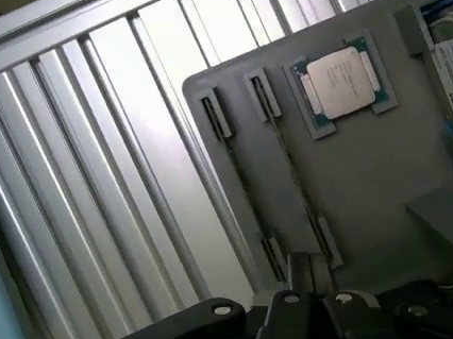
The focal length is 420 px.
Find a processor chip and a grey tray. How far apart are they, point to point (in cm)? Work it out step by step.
Processor chip: at (342, 84), depth ≈ 28.8 cm
Grey tray: at (392, 178), depth ≈ 30.3 cm
Difference in the image plane ≈ 7.7 cm
Depth difference = 30.3 - 28.8 = 1.5 cm
Distance = √(difference in the image plane² + depth difference²) = √(7.7² + 1.5²) = 7.8 cm
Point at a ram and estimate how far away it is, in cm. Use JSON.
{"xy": [287, 167], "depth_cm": 30.1}
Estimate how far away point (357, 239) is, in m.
0.303
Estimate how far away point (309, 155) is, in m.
0.302
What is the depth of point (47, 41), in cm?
30.7
